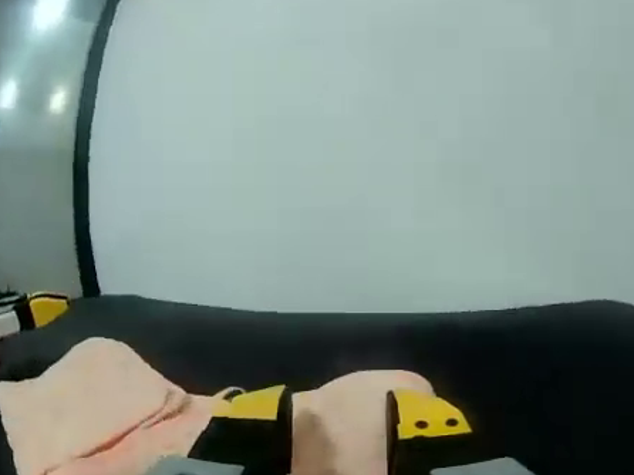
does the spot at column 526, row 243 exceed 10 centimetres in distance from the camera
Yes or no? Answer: yes
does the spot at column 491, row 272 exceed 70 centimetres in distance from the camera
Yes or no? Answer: no
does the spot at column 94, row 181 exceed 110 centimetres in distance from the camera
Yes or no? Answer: no
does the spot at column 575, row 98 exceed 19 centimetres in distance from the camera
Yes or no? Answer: yes
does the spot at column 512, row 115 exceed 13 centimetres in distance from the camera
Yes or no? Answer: yes
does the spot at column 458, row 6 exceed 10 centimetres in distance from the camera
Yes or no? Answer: yes
